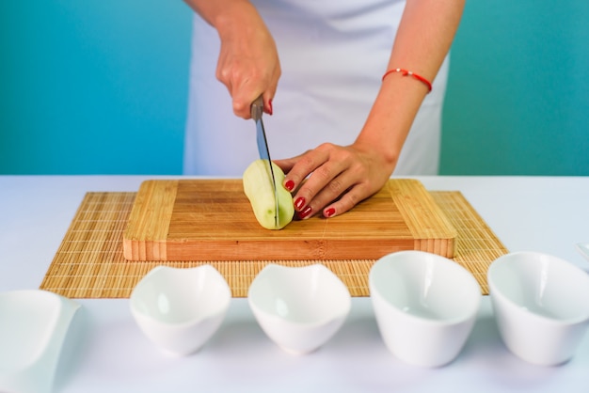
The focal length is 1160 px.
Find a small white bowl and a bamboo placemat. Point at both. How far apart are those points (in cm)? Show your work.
Small white bowl: pixel (423, 306), depth ≈ 102.1 cm
Bamboo placemat: pixel (119, 277), depth ≈ 109.6 cm
Gap in the image plane ≈ 28.0 cm
Depth gap = 109.6 - 102.1 = 7.5 cm
Distance = √(gap in the image plane² + depth gap²) = √(28.0² + 7.5²) = 29.0 cm
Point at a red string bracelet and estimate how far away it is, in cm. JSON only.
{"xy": [409, 74], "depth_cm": 133.2}
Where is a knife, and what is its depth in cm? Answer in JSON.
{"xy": [264, 149], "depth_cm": 120.6}
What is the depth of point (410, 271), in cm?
102.6
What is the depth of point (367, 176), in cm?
123.6
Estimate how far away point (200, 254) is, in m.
1.129
